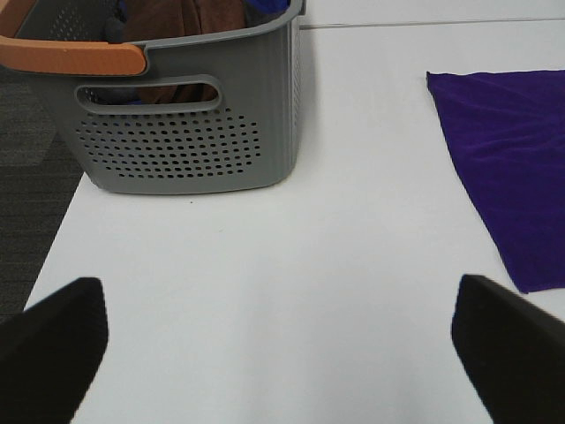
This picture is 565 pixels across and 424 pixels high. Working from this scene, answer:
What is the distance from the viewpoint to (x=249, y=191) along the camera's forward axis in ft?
1.563

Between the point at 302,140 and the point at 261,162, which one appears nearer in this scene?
the point at 261,162

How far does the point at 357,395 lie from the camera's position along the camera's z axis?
0.336 metres

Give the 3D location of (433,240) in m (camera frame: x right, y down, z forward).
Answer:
(0.146, 0.046, 0.421)

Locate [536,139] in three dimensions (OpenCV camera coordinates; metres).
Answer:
(0.287, -0.060, 0.494)

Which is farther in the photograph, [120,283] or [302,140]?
[302,140]

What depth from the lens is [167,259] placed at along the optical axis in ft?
1.400

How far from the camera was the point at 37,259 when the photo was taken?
135.1 centimetres

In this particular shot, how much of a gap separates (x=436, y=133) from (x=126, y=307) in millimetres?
385

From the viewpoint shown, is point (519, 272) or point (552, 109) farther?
point (552, 109)

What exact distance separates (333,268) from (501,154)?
0.779ft

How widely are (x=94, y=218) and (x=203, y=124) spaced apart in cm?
17.2

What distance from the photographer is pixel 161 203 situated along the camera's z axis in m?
0.474

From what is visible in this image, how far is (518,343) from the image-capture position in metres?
0.094

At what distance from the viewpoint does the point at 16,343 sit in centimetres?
8.3

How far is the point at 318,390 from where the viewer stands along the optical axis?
1.115ft

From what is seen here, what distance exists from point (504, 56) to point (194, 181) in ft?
1.501

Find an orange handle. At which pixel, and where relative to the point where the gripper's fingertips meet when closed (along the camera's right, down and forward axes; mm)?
[75, 58], offset (-157, -134, 215)
